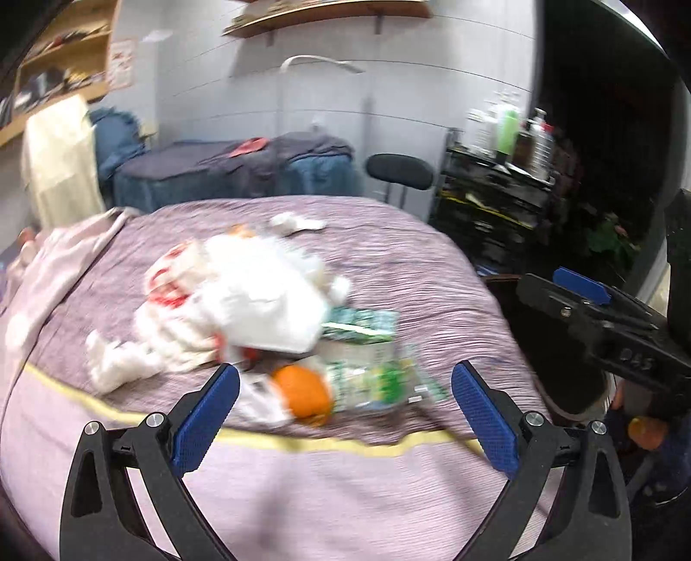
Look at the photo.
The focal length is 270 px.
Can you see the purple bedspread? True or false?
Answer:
true
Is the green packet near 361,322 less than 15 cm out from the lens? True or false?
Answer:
false
